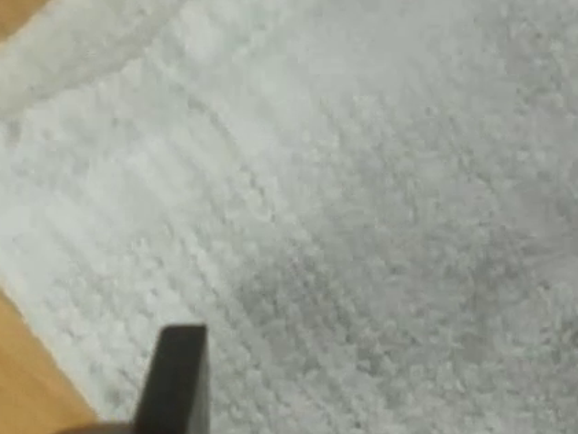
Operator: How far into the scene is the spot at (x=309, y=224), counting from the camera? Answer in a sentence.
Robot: I'd say 0.196 m.
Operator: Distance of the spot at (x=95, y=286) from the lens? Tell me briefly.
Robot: 0.208 m, roughly.
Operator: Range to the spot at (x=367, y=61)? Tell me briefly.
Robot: Roughly 0.187 m.
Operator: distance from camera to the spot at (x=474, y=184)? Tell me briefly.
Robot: About 0.189 m.
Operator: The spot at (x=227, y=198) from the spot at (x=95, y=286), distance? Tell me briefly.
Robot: Straight line: 0.035 m.
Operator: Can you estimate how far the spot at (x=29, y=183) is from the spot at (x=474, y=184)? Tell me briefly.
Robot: Around 0.089 m.
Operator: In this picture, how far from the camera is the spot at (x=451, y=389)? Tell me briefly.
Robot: Depth: 0.201 m.
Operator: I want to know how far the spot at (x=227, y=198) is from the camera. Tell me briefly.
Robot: About 0.197 m.
